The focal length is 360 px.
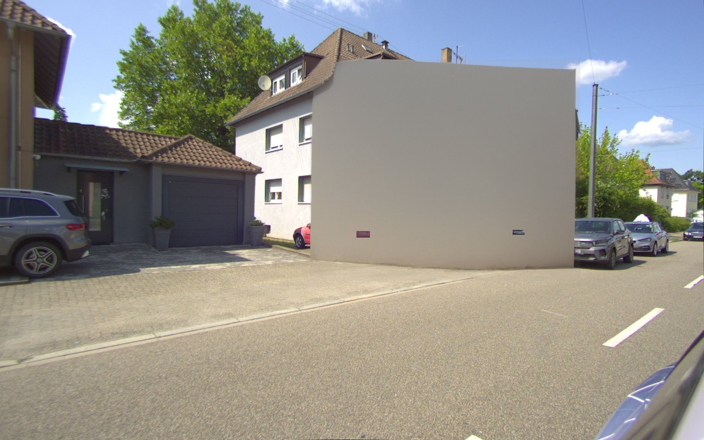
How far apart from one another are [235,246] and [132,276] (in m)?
5.62

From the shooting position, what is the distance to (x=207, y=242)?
44.0 feet

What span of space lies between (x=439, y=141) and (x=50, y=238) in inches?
697

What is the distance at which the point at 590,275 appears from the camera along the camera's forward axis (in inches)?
384

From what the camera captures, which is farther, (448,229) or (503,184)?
(503,184)

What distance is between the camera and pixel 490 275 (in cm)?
967

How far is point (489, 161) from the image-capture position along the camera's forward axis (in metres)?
24.0

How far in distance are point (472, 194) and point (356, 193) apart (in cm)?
873

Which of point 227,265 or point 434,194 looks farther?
point 434,194

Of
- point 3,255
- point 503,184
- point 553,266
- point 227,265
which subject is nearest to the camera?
point 3,255

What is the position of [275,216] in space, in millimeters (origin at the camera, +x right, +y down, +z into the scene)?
(-3833, 33, 19521)

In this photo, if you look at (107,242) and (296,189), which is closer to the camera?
(107,242)

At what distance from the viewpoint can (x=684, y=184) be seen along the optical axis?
71031mm

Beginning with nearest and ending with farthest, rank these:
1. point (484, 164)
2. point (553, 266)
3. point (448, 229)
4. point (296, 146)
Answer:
point (553, 266), point (448, 229), point (296, 146), point (484, 164)

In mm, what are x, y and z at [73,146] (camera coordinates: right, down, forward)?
(-8615, -2108, 11470)

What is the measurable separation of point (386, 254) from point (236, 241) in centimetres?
577

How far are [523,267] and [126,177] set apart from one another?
1314cm

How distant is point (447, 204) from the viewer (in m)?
21.5

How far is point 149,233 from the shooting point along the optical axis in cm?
1232

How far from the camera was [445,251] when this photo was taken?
14.4 m

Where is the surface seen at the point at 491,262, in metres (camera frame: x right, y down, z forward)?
(4.62, 1.45, 11.70)

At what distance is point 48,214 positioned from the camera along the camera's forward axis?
7.35 m

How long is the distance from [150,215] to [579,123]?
3399cm
